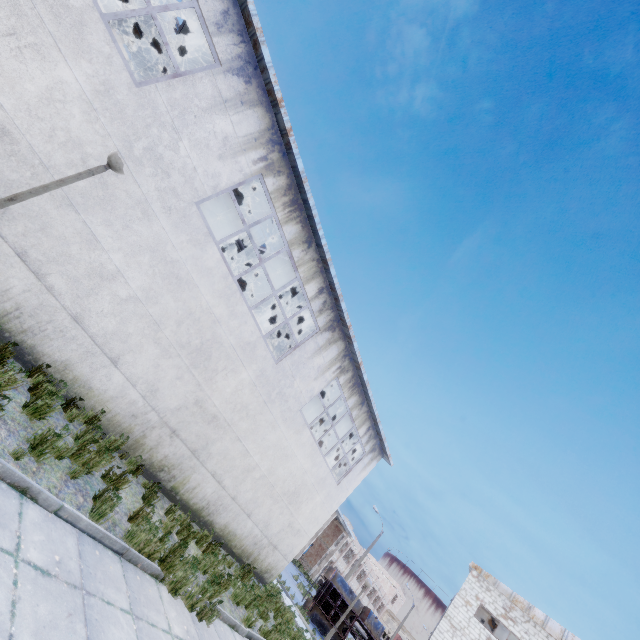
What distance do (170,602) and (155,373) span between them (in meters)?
4.87

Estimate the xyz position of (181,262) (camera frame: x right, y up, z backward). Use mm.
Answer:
(-3520, 1461, -8133)

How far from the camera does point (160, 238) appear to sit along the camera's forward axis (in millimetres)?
7688

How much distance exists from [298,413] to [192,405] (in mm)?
4227

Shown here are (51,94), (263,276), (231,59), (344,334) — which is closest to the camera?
(51,94)

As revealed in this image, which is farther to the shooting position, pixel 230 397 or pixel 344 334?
pixel 344 334

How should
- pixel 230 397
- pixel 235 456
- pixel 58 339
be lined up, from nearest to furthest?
pixel 58 339, pixel 230 397, pixel 235 456

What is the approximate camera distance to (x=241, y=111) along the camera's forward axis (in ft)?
26.5

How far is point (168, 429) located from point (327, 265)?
694 cm

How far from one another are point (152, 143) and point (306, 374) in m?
8.33

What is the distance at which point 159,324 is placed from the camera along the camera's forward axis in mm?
8195

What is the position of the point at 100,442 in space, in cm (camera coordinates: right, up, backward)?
(-514, -287, -749)

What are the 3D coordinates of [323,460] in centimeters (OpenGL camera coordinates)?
(15, -615, -1402)

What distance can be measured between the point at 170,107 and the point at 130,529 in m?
8.61

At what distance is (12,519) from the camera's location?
11.9 ft

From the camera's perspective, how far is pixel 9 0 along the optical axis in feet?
17.5

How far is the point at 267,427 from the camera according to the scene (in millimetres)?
11453

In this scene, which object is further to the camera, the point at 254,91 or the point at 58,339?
the point at 254,91

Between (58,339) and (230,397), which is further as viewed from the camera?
(230,397)

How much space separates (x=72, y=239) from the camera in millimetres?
6664

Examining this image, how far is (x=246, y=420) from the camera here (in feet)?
35.3

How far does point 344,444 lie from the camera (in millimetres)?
18297

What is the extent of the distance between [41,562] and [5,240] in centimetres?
565
